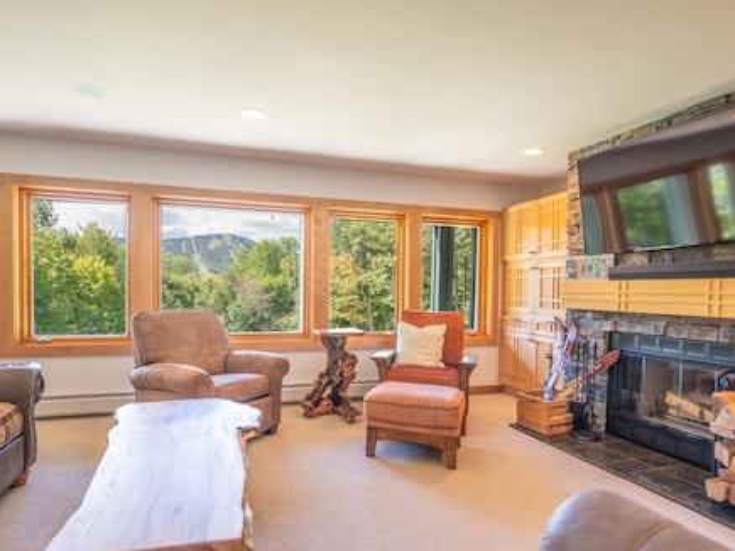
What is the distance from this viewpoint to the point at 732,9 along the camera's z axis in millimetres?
2110

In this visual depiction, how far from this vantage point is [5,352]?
3654 millimetres

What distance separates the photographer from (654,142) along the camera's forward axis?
10.6 ft

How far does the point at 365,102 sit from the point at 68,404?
3.46 meters

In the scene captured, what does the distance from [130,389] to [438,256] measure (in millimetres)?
3462

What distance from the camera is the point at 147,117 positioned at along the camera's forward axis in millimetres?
3351

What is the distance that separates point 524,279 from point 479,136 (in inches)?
70.5

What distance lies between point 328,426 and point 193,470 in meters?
2.28

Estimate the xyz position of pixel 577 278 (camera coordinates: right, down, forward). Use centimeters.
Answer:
(178, 4, 398)

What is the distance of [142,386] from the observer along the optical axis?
2968 mm

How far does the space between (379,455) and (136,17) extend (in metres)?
2.81

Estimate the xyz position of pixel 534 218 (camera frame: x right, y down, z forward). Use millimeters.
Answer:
(1689, -555, 4770)

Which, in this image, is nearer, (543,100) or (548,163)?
(543,100)

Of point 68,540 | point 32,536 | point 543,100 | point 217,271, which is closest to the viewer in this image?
point 68,540

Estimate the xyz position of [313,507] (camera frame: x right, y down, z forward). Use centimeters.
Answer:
(-28, 120, 227)

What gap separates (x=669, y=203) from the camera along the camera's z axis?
314cm

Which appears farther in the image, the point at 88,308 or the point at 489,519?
the point at 88,308

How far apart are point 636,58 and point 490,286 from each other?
2977 millimetres

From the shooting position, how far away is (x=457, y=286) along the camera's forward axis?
5380 mm

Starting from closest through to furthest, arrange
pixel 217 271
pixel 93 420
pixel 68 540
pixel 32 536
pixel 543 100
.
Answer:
pixel 68 540, pixel 32 536, pixel 543 100, pixel 93 420, pixel 217 271

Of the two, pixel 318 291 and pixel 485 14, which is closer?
pixel 485 14

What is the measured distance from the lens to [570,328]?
156 inches

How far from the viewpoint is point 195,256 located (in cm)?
439
